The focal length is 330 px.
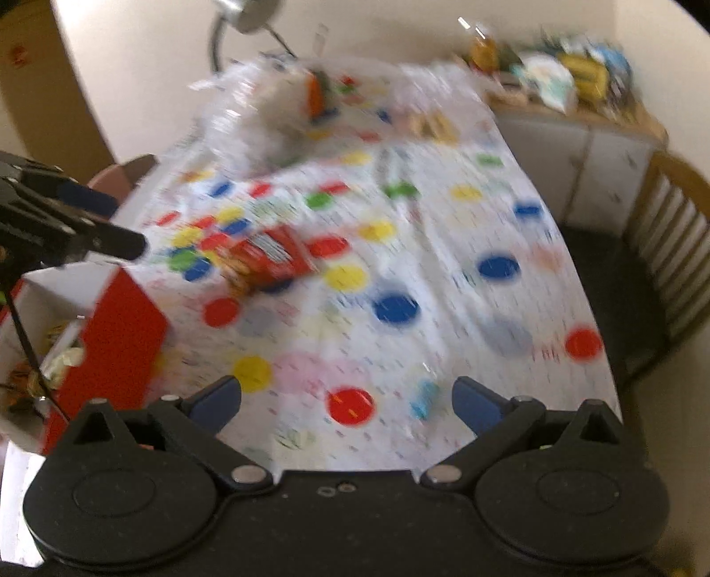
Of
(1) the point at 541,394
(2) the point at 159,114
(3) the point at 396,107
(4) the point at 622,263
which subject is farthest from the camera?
(2) the point at 159,114

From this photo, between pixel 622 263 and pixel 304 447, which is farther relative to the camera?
pixel 622 263

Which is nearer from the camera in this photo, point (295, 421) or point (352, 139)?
point (295, 421)

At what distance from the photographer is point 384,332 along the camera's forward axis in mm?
308

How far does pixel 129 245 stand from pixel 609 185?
1.018 metres

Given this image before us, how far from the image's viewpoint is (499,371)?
265 millimetres

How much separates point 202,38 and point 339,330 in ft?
3.223

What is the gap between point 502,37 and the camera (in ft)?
1.982

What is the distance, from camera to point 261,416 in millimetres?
272

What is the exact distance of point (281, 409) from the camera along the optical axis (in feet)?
0.898

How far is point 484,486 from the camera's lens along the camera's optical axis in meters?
0.050

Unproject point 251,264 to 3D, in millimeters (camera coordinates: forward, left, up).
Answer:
(349, 105, 40)

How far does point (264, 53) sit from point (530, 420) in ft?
3.438

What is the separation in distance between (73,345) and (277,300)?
28.8cm

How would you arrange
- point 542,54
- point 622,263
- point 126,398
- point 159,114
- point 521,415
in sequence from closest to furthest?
point 521,415 < point 126,398 < point 542,54 < point 622,263 < point 159,114

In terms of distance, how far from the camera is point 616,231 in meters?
0.759

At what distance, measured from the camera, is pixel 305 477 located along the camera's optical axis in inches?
2.22

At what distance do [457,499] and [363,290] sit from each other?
0.297 meters

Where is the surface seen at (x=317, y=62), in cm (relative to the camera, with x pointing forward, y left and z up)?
(42.0, 4.7, 37.6)

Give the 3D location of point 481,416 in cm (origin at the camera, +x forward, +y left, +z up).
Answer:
(10.1, -4.5, -3.9)

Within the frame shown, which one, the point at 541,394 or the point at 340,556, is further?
the point at 541,394

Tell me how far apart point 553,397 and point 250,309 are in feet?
1.030

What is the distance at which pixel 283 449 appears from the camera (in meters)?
0.251
